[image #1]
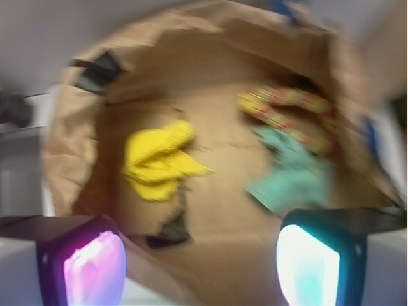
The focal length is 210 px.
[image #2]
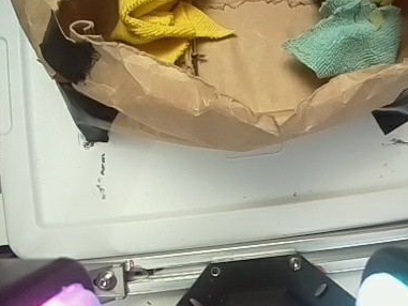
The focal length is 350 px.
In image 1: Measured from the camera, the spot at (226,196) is 226mm away.
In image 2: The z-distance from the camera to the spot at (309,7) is 275mm.
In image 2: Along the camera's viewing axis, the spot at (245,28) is 277mm out.
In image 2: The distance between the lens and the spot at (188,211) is 272mm.
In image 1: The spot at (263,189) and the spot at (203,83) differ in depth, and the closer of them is the spot at (263,189).
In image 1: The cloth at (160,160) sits 218mm from the camera.
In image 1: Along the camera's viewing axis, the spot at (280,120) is 219mm out.
